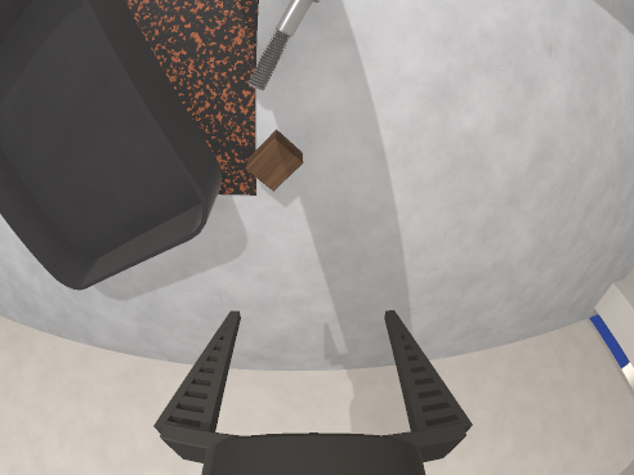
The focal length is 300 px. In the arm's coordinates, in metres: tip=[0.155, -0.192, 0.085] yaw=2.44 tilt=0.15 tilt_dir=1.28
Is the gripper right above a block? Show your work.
Block: pixel (275, 160)
Spot straight below the gripper: (301, 157)
Gap right in the image: about -0.023 m
Gap up in the image: about 0.010 m
Image right, in the arm's axes = (cos(yaw), sin(yaw)) = (cos(2.44), sin(2.44)) = (-0.764, 0.645)
Image up, in the arm's axes = (-sin(yaw), cos(yaw)) = (-0.645, -0.764)
Move = gap right * image right + gap up * image up = -0.023 * (-0.764, 0.645) + 0.010 * (-0.645, -0.764) = (0.011, -0.022) m
Target = tip + move = (0.155, -0.192) + (0.011, -0.022) = (0.166, -0.214) m
Length of the move = sqrt(0.011^2 + (-0.022)^2) = 0.025 m
Lined up (within 0.02 m)? 0.025 >= 0.02, so no
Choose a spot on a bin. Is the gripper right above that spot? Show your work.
Bin: pixel (77, 122)
Spot straight below the gripper: (301, 157)
Gap right in the image: about -0.235 m
Gap up in the image: about 0.059 m
Image right, in the arm's axes = (cos(yaw), sin(yaw)) = (cos(2.44), sin(2.44)) = (-0.764, 0.645)
Image up, in the arm's axes = (-sin(yaw), cos(yaw)) = (-0.645, -0.764)
Move = gap right * image right + gap up * image up = -0.235 * (-0.764, 0.645) + 0.059 * (-0.645, -0.764) = (0.141, -0.197) m
Target = tip + move = (0.155, -0.192) + (0.141, -0.197) = (0.296, -0.389) m
Length of the move = sqrt(0.141^2 + (-0.197)^2) = 0.242 m
Lined up (within 0.02 m)? 0.242 >= 0.02, so no
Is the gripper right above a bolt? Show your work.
Bolt: pixel (286, 28)
Spot straight below the gripper: (301, 157)
Gap right in the image: about -0.010 m
Gap up in the image: about 0.119 m
Image right, in the arm's axes = (cos(yaw), sin(yaw)) = (cos(2.44), sin(2.44)) = (-0.764, 0.645)
Image up, in the arm's axes = (-sin(yaw), cos(yaw)) = (-0.645, -0.764)
Move = gap right * image right + gap up * image up = -0.010 * (-0.764, 0.645) + 0.119 * (-0.645, -0.764) = (-0.069, -0.097) m
Target = tip + move = (0.155, -0.192) + (-0.069, -0.097) = (0.086, -0.289) m
Length of the move = sqrt((-0.069)^2 + (-0.097)^2) = 0.119 m
Lined up (within 0.02 m)? 0.119 >= 0.02, so no
